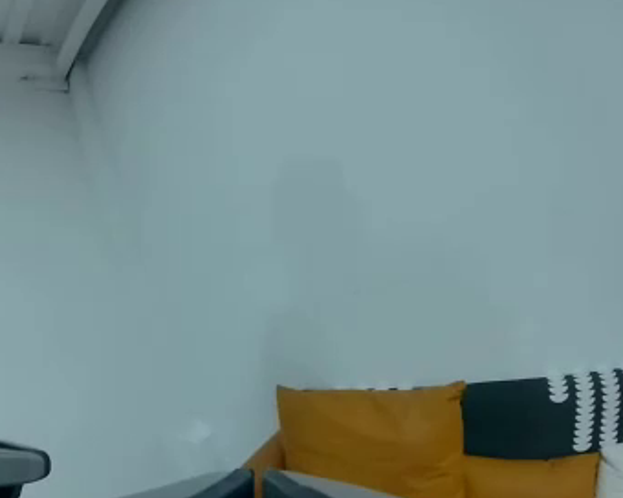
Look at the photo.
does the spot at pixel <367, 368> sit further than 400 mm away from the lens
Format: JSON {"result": true}
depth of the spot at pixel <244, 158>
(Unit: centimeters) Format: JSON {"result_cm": 92.2}
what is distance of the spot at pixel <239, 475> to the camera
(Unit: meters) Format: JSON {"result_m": 0.080}
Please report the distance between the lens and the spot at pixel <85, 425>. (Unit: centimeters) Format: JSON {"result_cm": 82.3}
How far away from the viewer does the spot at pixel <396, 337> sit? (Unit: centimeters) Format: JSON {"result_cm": 73.8}
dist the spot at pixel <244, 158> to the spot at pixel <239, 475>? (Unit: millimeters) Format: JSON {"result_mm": 947}
